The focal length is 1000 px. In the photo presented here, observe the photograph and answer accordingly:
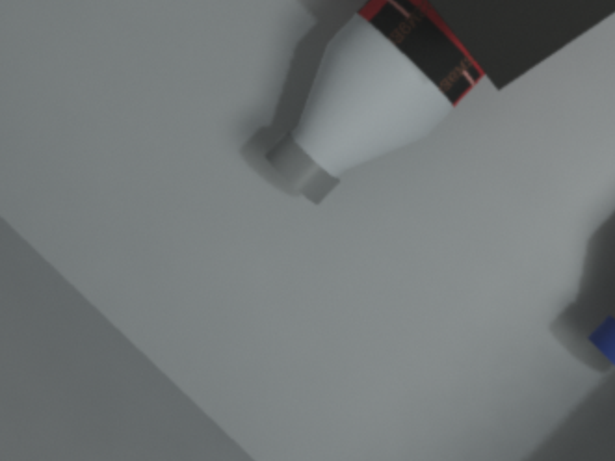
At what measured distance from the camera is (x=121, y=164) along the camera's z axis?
0.443 metres

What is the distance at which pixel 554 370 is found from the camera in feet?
1.402

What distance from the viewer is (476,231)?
427 mm

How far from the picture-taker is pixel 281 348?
441 mm

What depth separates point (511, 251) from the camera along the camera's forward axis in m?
0.426
